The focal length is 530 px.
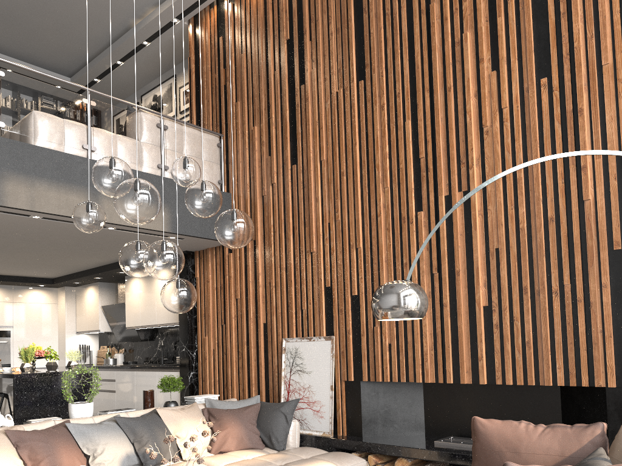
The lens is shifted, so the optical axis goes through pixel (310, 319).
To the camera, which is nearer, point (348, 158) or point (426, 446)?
point (426, 446)

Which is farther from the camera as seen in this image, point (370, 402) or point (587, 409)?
point (370, 402)

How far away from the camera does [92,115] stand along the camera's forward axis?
9.76 m

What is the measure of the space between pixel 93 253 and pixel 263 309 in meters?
2.50

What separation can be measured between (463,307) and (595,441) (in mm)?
1737

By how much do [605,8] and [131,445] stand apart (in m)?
4.91

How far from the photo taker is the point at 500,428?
3.18m

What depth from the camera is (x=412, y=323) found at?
4781mm

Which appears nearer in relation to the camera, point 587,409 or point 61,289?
point 587,409

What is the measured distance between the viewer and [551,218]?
3.98 meters

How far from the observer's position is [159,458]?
4514 mm

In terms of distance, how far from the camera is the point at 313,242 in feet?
18.1

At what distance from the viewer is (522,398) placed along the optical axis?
4.56 m

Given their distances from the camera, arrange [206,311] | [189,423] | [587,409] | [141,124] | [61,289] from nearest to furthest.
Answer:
[587,409] < [189,423] < [141,124] < [206,311] < [61,289]

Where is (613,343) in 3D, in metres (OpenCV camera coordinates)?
(2.10, 0.17, 3.70)

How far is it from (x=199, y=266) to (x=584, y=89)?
15.4ft

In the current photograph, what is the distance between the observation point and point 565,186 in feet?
12.9

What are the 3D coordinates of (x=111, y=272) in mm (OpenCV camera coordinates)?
(-2946, -700, 7850)

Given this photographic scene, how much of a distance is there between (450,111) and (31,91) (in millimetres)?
3772

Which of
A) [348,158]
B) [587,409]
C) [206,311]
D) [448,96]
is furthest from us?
[206,311]

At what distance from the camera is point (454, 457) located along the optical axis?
4.30 meters

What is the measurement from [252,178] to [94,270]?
328 centimetres

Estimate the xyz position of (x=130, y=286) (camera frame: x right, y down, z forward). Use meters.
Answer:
(-2.77, -0.51, 8.18)
